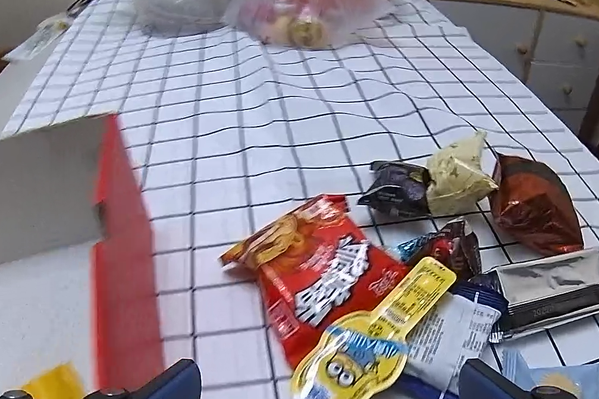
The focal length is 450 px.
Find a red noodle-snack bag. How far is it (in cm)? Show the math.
Location: (317, 268)
Endpoints: (265, 305), (362, 232)
Size in pixels = √((362 − 265)² + (305 − 232)²) = 121 px
Physical size ≈ 7.8 cm
Depth = focal length × physical size / size in pixels = 450 × 7.8 / 121 = 29.0 cm
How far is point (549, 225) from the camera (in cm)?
30.2
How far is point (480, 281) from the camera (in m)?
0.279
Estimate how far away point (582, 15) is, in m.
0.806
